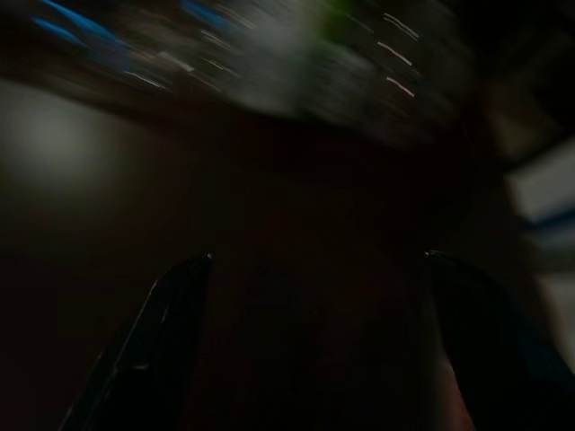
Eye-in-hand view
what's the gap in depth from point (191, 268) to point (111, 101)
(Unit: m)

Estimated 0.072 metres.

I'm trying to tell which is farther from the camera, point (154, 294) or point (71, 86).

Point (71, 86) is further away.

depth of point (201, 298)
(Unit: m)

The depth is 0.093 metres.

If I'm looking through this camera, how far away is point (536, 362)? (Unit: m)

About 0.065 metres from the camera.

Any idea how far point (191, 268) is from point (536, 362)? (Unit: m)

approx 0.074 metres

